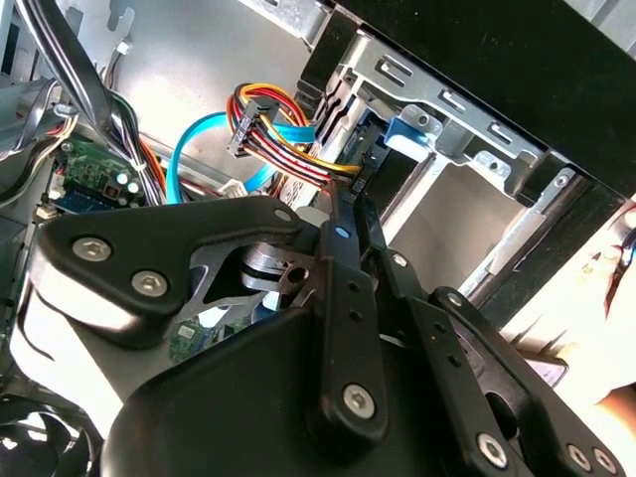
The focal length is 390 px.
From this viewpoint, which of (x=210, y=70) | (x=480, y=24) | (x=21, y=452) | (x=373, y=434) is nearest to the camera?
(x=373, y=434)

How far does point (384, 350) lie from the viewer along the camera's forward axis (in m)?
0.09

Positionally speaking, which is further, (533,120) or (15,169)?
(15,169)

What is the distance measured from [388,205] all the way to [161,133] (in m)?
0.21

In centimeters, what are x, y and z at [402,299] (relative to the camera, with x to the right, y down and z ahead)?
(2.2, 1.6, 10.2)

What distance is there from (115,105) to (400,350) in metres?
0.20

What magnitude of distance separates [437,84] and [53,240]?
118 mm

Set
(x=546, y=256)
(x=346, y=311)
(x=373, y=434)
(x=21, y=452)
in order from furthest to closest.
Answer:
(x=21, y=452), (x=546, y=256), (x=346, y=311), (x=373, y=434)

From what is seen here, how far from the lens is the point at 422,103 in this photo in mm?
143

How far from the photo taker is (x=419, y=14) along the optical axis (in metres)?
0.12

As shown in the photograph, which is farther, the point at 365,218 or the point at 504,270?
the point at 504,270

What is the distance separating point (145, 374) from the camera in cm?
6.8

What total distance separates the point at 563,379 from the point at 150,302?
0.50 meters

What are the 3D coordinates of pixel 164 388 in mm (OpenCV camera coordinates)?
(-23, 23, 60)

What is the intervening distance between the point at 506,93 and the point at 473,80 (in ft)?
0.04

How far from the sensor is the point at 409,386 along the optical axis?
0.08 metres

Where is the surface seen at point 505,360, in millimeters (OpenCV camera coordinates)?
(48, 31, 99)

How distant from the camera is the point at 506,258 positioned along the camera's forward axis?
6.43 inches

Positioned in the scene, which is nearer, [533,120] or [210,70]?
[533,120]

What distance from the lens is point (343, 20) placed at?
120 mm

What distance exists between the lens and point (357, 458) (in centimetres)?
6.2

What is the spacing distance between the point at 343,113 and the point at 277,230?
0.10m

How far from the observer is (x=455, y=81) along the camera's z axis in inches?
4.94
